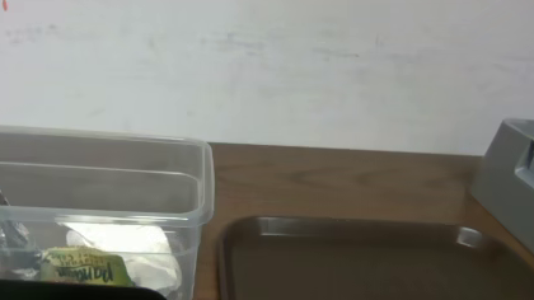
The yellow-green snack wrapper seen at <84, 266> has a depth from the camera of 27.7 centimeters.
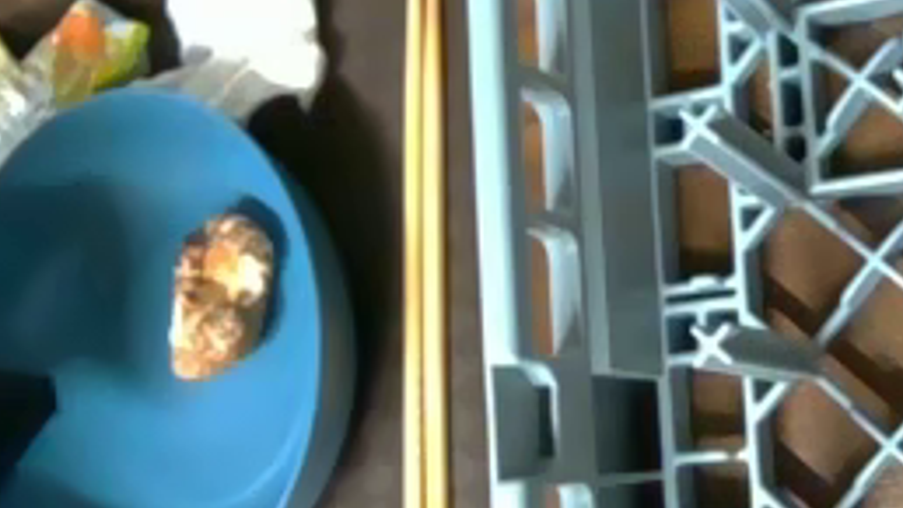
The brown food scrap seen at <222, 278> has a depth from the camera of 43.1 centimeters.
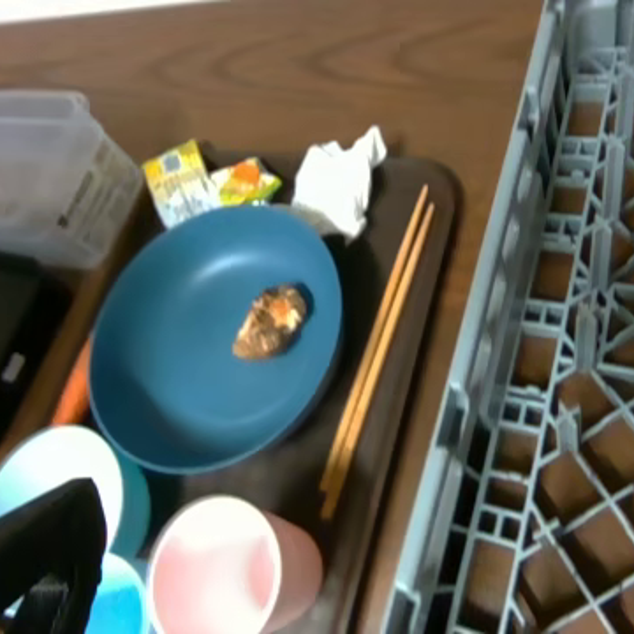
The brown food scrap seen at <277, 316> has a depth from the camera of 42.4 centimeters.
